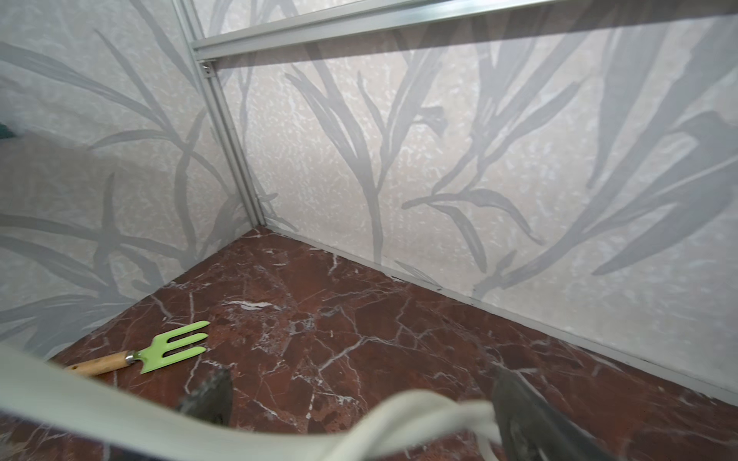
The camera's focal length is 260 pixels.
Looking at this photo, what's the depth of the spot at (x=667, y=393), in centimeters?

Approx. 30.4 centimeters.

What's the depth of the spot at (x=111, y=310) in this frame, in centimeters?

Approx. 52.7 centimeters.

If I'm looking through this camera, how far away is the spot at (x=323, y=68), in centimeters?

Approx. 42.0 centimeters.

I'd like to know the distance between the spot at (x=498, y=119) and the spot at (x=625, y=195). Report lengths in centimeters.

Approx. 16.0 centimeters.

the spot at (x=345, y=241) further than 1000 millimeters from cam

No.

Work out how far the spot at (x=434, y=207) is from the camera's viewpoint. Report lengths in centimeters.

Approx. 43.1 centimeters.

